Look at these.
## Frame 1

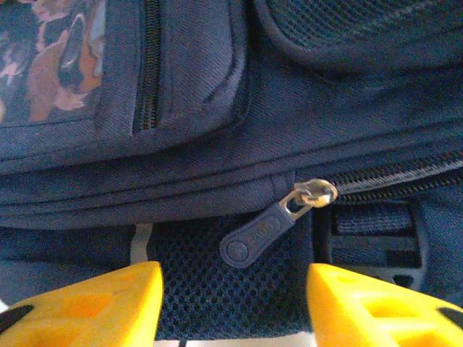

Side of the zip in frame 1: right.
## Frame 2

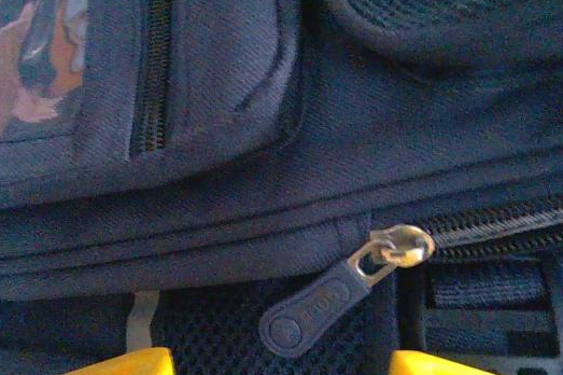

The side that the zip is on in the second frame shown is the right.
